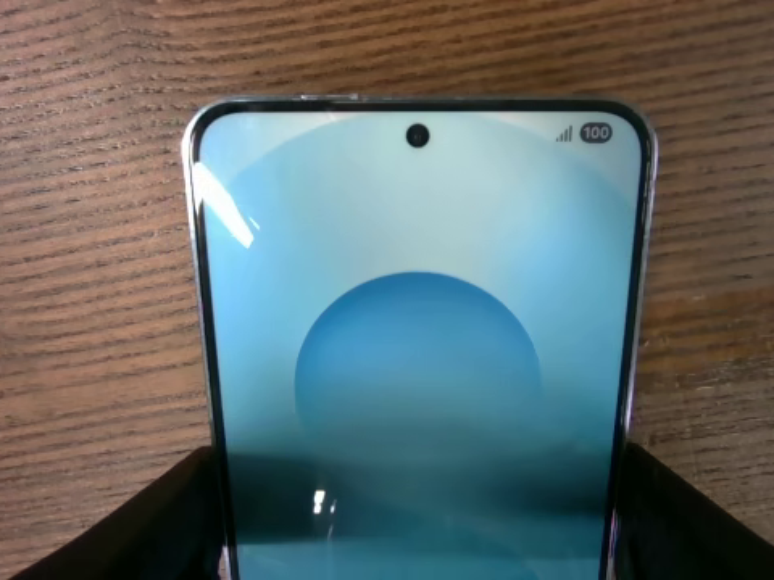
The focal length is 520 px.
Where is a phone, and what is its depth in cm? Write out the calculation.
Position in the image: (420, 227)
Edge pixels: (203, 338), (636, 338)
Span in pixels = 636 - 203 = 433 px
Actual span ≈ 6.8 cm
Distance = focal length · actual span / span in pixels = 520 · 6.8 / 433 = 8.2 cm
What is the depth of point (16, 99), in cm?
8.3
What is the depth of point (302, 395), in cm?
8.3
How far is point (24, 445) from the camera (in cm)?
9.7
